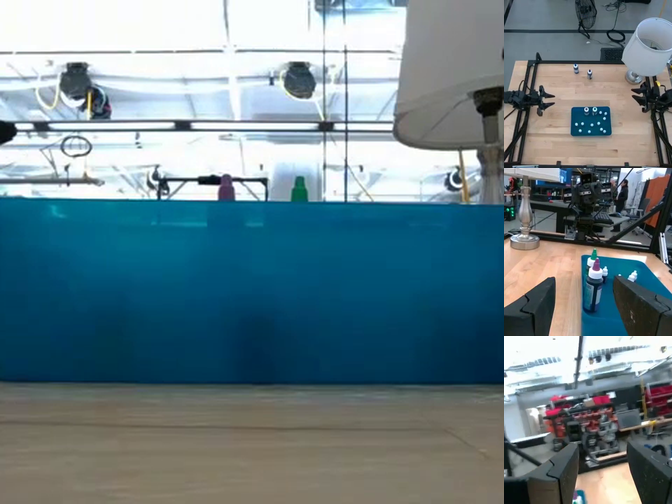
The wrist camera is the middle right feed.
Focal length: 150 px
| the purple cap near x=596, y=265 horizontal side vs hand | right |
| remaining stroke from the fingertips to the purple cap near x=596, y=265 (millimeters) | 182 |
